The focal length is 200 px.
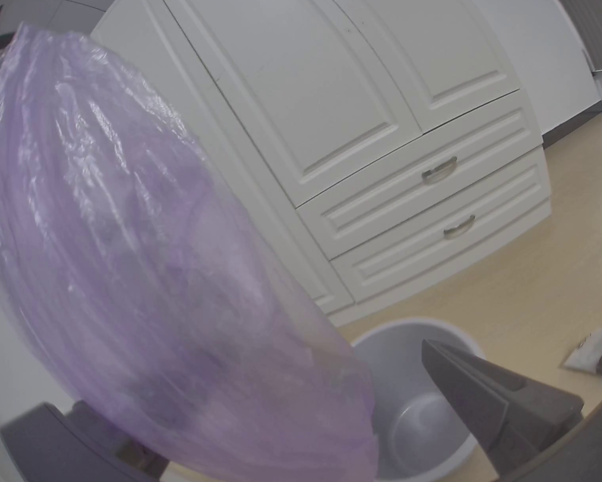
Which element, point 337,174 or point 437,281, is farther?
point 437,281

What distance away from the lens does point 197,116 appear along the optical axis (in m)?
0.523

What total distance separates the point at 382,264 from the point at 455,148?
39.3 centimetres

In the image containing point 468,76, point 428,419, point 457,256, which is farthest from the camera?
point 457,256

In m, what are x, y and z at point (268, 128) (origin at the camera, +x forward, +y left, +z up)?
(0.505, 0.091, 0.299)

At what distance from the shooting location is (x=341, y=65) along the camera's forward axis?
412 mm

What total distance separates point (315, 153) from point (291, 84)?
7.73 inches

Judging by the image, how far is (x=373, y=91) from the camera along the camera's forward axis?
423 millimetres

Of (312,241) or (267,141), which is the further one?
(312,241)

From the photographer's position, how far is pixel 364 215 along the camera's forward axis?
1.768 feet

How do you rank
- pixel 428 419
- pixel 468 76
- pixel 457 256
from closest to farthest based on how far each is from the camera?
1. pixel 428 419
2. pixel 468 76
3. pixel 457 256

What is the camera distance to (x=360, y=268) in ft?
1.981

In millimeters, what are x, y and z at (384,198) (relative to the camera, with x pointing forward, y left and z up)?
(509, -220, 115)

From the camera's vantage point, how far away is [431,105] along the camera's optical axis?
0.401m

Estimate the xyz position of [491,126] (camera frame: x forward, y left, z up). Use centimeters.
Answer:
(36.8, -50.9, 31.7)

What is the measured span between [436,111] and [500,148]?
0.219 m

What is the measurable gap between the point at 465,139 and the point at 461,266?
393mm

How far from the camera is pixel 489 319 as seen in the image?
35.9 centimetres

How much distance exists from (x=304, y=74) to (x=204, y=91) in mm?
295

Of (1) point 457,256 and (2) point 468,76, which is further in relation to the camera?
(1) point 457,256

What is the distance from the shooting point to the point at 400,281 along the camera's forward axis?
1.954 feet

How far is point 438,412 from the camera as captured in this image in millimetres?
254

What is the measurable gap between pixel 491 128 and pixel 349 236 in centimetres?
51.6
